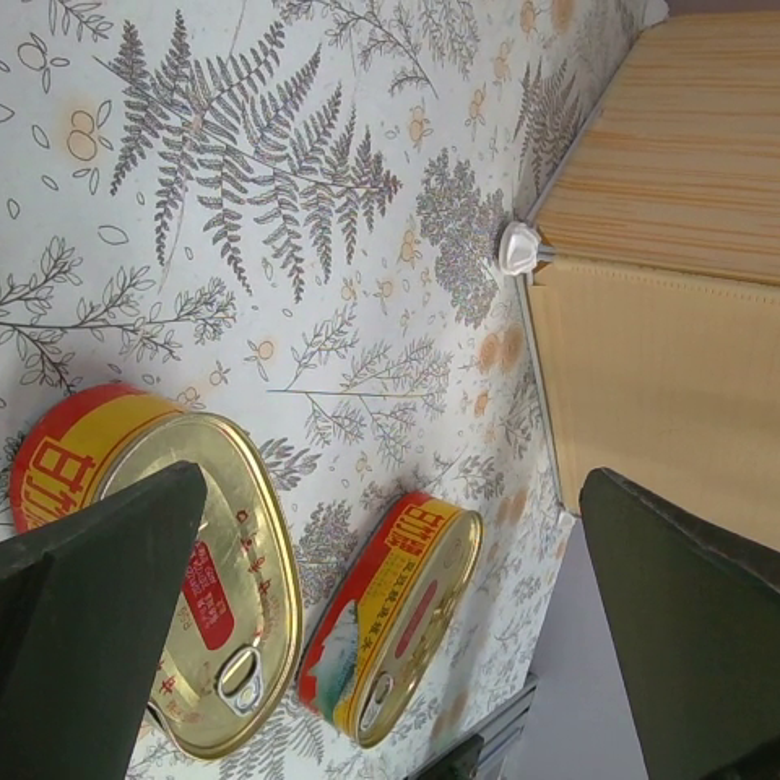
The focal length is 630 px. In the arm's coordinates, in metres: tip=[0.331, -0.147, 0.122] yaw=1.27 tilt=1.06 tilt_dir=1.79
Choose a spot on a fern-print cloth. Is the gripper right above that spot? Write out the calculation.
Fern-print cloth: pixel (236, 207)
Where the gripper would land: (165, 400)
Error right in the image ≈ 0.065 m
Error up in the image ≈ 0.046 m
Image right, in the arm's axes = (cos(yaw), sin(yaw)) = (cos(1.27), sin(1.27)) = (0.296, 0.955)
Image up, in the arm's axes = (-sin(yaw), cos(yaw)) = (-0.955, 0.296)
Move = error right × image right + error up × image up = 0.065 × (0.296, 0.955) + 0.046 × (-0.955, 0.296) = (-0.025, 0.076) m
New position = tip + move = (0.331, -0.147) + (-0.025, 0.076) = (0.306, -0.071) m
Length of the move = √((-0.025)² + 0.076²) = 0.080 m
Lined up (within 0.02 m)? 0.080 ≥ 0.02, so no
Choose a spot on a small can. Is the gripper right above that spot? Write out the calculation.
Small can: pixel (381, 632)
Where the gripper would land: (165, 400)
Error right in the image ≈ 0.102 m
Error up in the image ≈ -0.174 m
Image right, in the arm's axes = (cos(yaw), sin(yaw)) = (cos(1.27), sin(1.27)) = (0.296, 0.955)
Image up, in the arm's axes = (-sin(yaw), cos(yaw)) = (-0.955, 0.296)
Move = error right × image right + error up × image up = 0.102 × (0.296, 0.955) + (-0.174) × (-0.955, 0.296) = (0.196, 0.046) m
New position = tip + move = (0.331, -0.147) + (0.196, 0.046) = (0.527, -0.101) m
Length of the move = √(0.196² + 0.046²) = 0.201 m
Lined up (within 0.02 m)? 0.201 ≥ 0.02, so no
